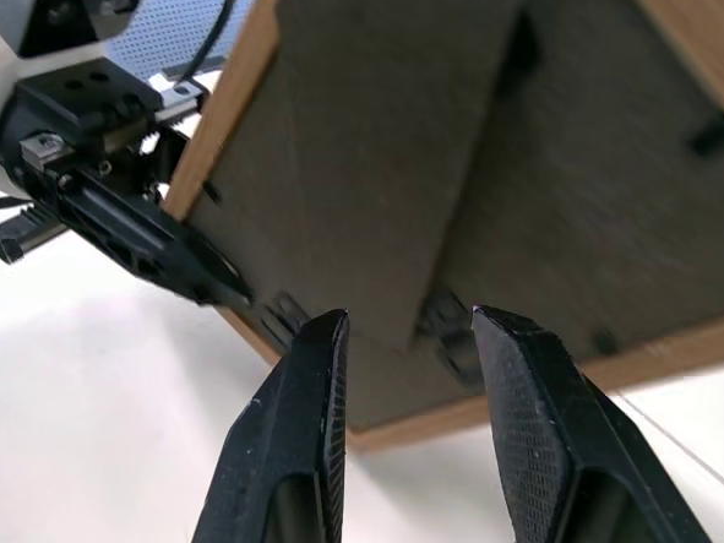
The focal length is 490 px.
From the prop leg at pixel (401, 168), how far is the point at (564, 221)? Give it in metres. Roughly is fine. 0.03 meters
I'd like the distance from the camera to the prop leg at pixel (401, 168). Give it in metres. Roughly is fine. 0.10 meters
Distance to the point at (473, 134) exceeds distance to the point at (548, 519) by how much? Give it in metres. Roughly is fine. 0.03 meters
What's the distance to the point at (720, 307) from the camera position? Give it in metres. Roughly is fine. 0.09 meters
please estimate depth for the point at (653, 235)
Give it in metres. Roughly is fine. 0.09 meters
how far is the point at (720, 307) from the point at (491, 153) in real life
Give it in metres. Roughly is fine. 0.05 meters
